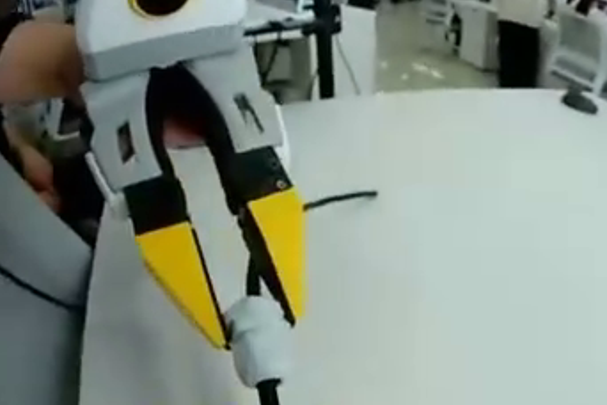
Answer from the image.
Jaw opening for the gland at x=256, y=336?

2.3 centimeters

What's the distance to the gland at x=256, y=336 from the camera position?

13.0 centimeters

